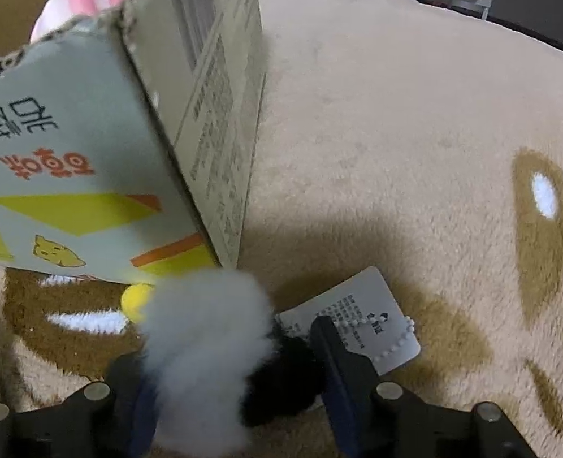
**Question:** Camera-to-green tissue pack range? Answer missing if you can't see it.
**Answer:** missing

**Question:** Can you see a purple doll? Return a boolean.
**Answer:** False

